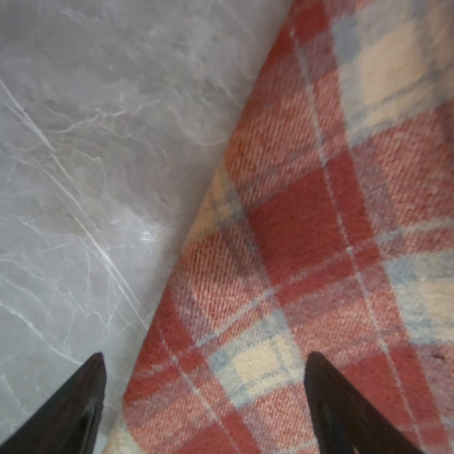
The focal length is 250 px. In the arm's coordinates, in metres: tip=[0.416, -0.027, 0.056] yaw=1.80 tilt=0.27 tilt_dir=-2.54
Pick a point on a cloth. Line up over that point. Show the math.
Cloth: at (383, 240)
Going straight down, the gripper lands at: (211, 313)
Gap right in the image ≈ 0.074 m
Gap up in the image ≈ 0.040 m
Image right, in the arm's axes = (cos(yaw), sin(yaw)) = (cos(1.80), sin(1.80)) = (-0.227, 0.974)
Image up, in the arm's axes = (-sin(yaw), cos(yaw)) = (-0.974, -0.227)
Move = gap right · image right + gap up · image up = 0.074 · (-0.227, 0.974) + 0.040 · (-0.974, -0.227) = (-0.056, 0.063) m
New position = tip + move = (0.416, -0.027) + (-0.056, 0.063) = (0.360, 0.036) m
Distance to move = √((-0.056)² + 0.063²) = 0.084 m
Lined up already (within 0.02 m)? 0.084 ≥ 0.02, so no
